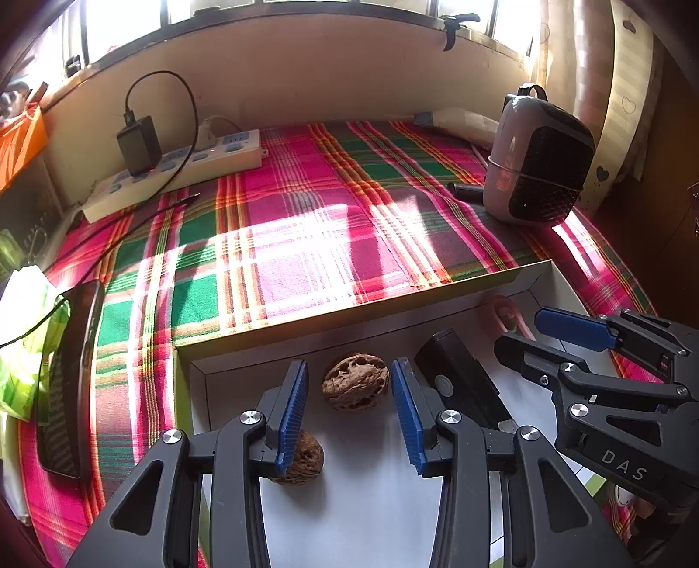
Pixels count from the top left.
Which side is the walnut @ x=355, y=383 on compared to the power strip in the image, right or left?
right
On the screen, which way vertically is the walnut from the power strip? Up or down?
down
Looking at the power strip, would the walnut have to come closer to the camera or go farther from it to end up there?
farther
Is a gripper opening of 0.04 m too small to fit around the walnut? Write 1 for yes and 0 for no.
0
